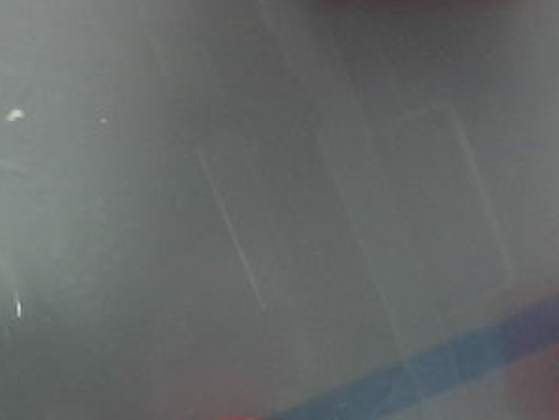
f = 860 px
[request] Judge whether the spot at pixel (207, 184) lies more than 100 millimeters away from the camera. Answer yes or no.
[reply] yes
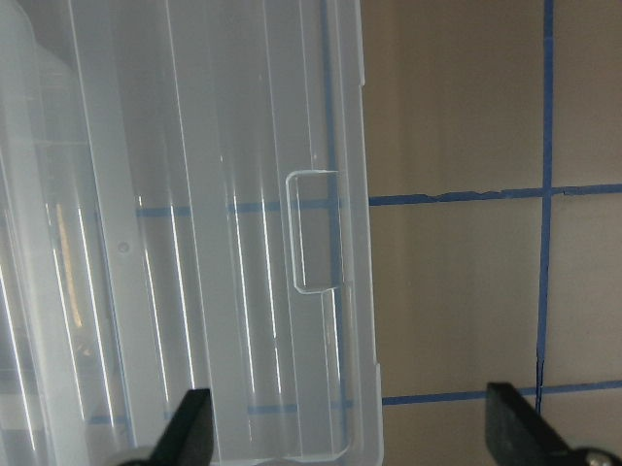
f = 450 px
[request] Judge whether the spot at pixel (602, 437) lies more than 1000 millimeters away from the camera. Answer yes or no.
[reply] no
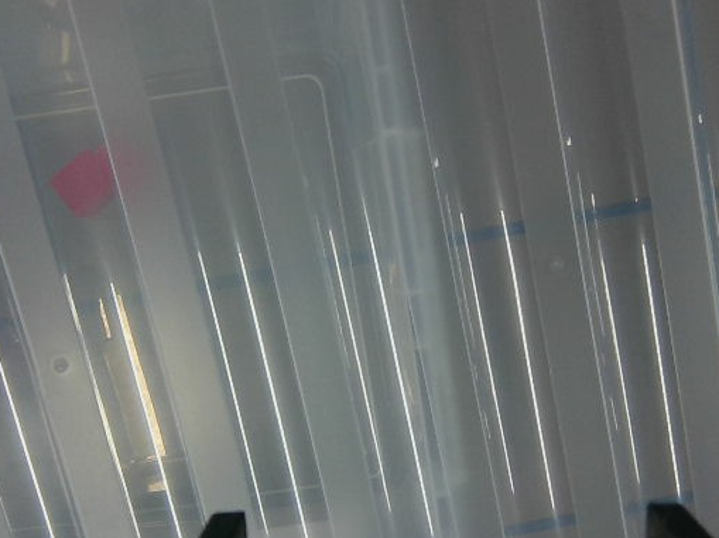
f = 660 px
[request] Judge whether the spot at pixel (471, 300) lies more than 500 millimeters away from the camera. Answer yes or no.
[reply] no
